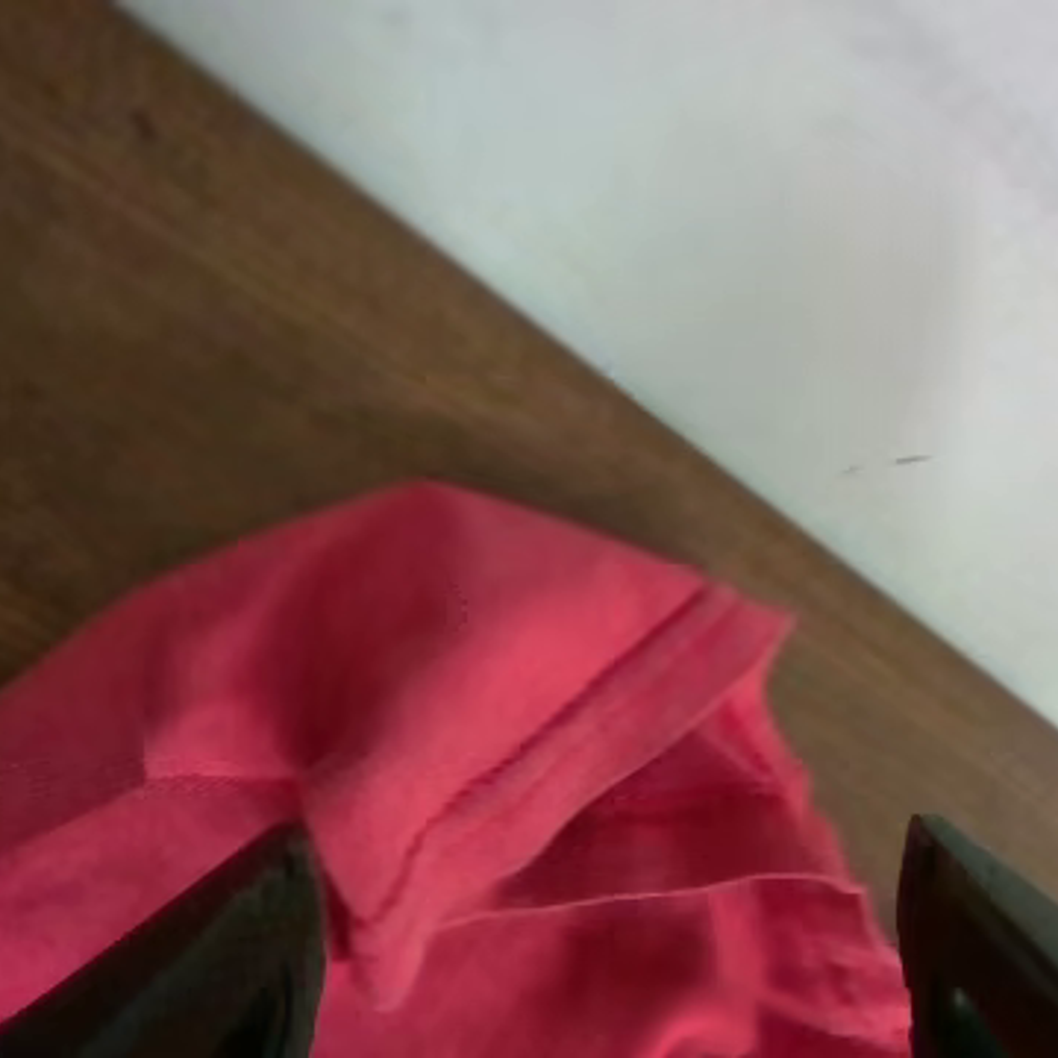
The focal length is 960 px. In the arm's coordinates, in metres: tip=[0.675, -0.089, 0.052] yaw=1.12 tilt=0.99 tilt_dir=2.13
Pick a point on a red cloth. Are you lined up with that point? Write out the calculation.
Red cloth: pixel (442, 680)
Going straight down, the gripper lands at: (429, 862)
Offset right in the image ≈ -0.002 m
Offset up in the image ≈ 0.023 m
Image right, in the arm's axes = (cos(yaw), sin(yaw)) = (cos(1.12), sin(1.12)) = (0.436, 0.900)
Image up, in the arm's axes = (-sin(yaw), cos(yaw)) = (-0.900, 0.436)
Move = offset right × image right + offset up × image up = -0.002 × (0.436, 0.900) + 0.023 × (-0.900, 0.436) = (-0.022, 0.008) m
Goal = tip + move = (0.675, -0.089) + (-0.022, 0.008) = (0.653, -0.081) m
Distance to move = √((-0.022)² + 0.008²) = 0.023 m
Lined up (within 0.02 m)? 0.023 ≥ 0.02, so no
